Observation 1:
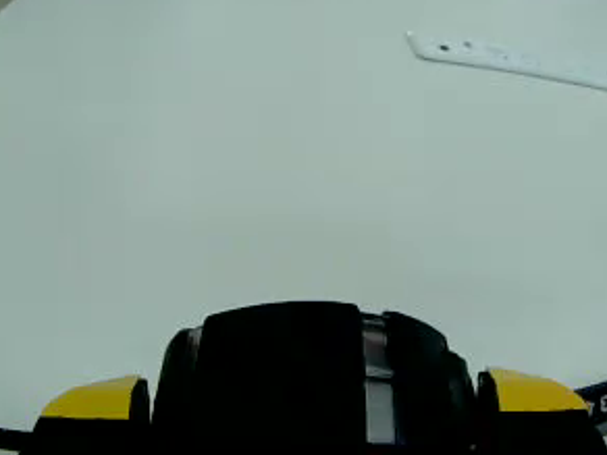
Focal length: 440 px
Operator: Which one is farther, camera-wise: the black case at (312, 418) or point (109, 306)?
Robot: Point (109, 306).
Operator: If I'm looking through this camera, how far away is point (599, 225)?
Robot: 23.8 cm.
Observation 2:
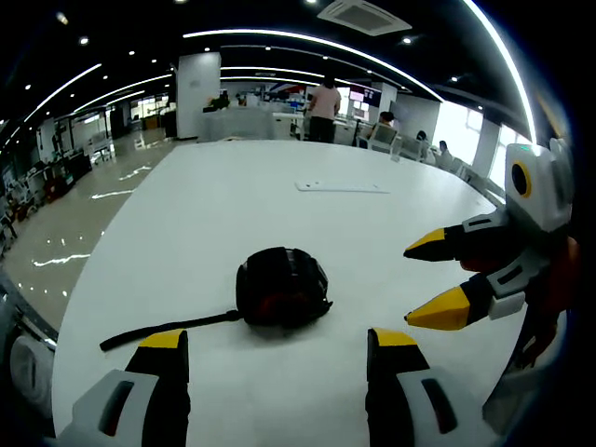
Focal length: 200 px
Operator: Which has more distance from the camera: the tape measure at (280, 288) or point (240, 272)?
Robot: Point (240, 272).
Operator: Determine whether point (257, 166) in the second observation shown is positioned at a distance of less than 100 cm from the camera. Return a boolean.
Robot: True
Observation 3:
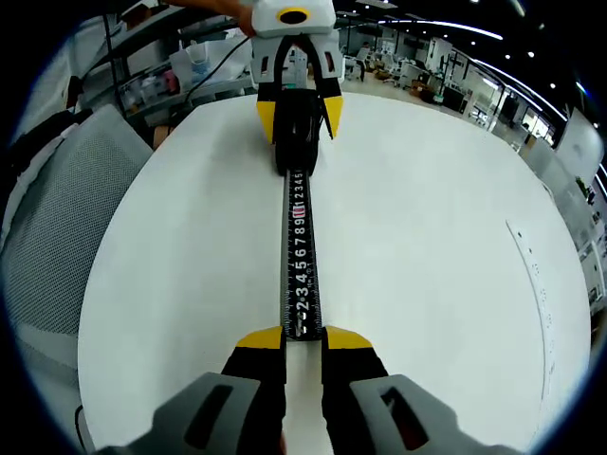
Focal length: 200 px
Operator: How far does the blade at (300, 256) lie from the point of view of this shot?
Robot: 14.5 cm.
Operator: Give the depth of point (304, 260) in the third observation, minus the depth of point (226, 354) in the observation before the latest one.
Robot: -2.8 cm.
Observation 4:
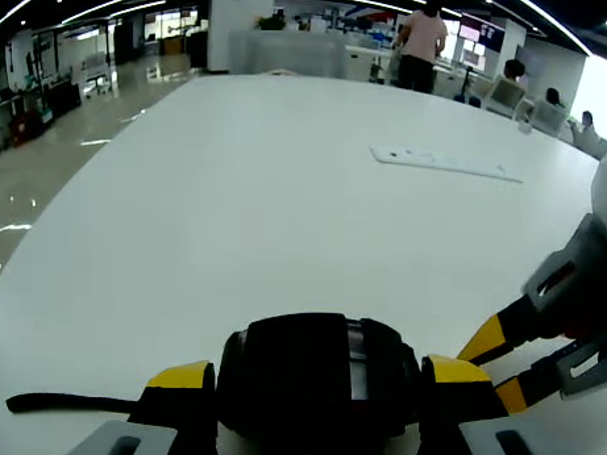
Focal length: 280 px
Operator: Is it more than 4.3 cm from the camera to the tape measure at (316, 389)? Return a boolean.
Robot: True
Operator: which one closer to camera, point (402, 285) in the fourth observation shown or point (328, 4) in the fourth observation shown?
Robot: Point (402, 285) in the fourth observation shown.
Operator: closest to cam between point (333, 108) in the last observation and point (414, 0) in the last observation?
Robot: Point (333, 108) in the last observation.
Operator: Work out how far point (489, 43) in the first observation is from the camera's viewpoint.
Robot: 40.1 cm.
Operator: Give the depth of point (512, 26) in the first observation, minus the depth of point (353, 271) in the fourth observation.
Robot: 23.2 cm.
